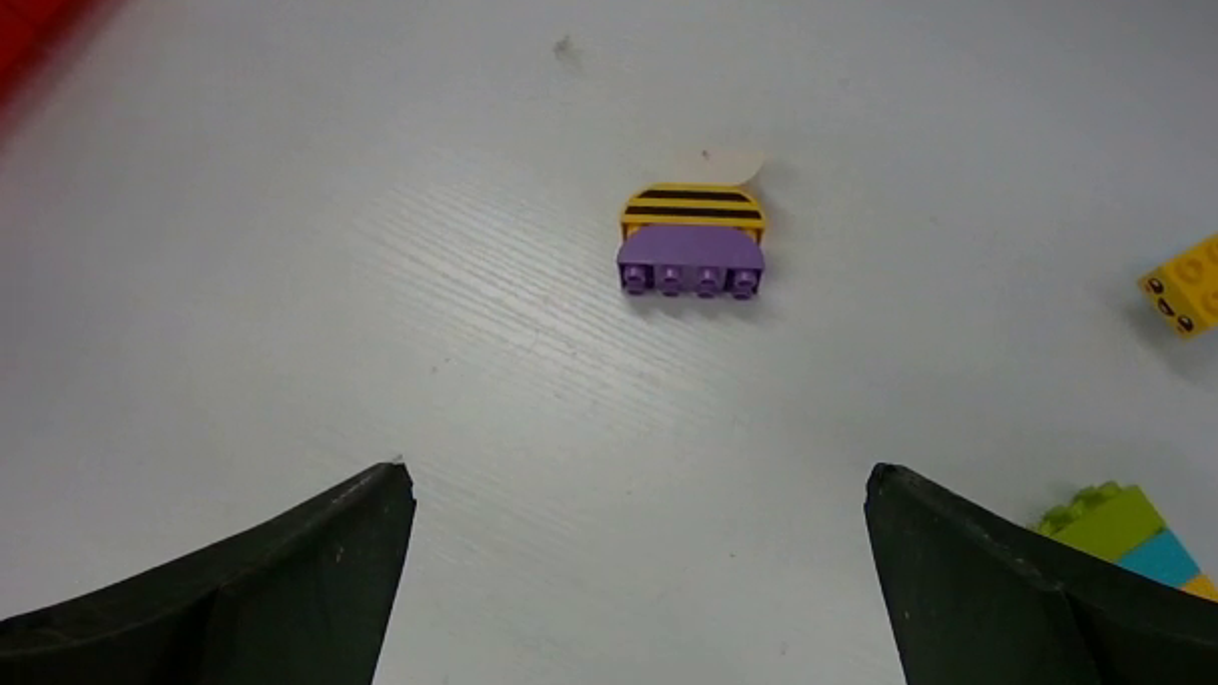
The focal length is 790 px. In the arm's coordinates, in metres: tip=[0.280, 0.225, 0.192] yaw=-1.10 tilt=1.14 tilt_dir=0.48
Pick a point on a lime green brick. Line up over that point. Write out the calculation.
Lime green brick: pixel (1106, 519)
Where the gripper would land: (659, 548)
Offset right in the picture ~ 0.171 m
Offset up in the picture ~ 0.007 m
Picture right, in the arm's axes = (cos(yaw), sin(yaw)) = (cos(-1.10), sin(-1.10)) = (0.454, -0.891)
Picture up, in the arm's axes = (-sin(yaw), cos(yaw)) = (0.891, 0.454)
Move = offset right * picture right + offset up * picture up = 0.171 * (0.454, -0.891) + 0.007 * (0.891, 0.454) = (0.084, -0.149) m
New position = tip + move = (0.280, 0.225) + (0.084, -0.149) = (0.364, 0.076) m
Distance to move = sqrt(0.084**2 + (-0.149)**2) = 0.171 m
Lined up to begin with (within 0.02 m)? 0.171 >= 0.02, so no
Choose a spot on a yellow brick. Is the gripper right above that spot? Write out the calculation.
Yellow brick: pixel (1198, 289)
Where the gripper would land: (659, 548)
Offset right in the picture ~ 0.218 m
Offset up in the picture ~ 0.098 m
Picture right, in the arm's axes = (cos(yaw), sin(yaw)) = (cos(-1.10), sin(-1.10)) = (0.454, -0.891)
Picture up, in the arm's axes = (-sin(yaw), cos(yaw)) = (0.891, 0.454)
Move = offset right * picture right + offset up * picture up = 0.218 * (0.454, -0.891) + 0.098 * (0.891, 0.454) = (0.186, -0.150) m
New position = tip + move = (0.280, 0.225) + (0.186, -0.150) = (0.466, 0.075) m
Distance to move = sqrt(0.186**2 + (-0.150)**2) = 0.239 m
Lined up (within 0.02 m)? 0.239 >= 0.02, so no
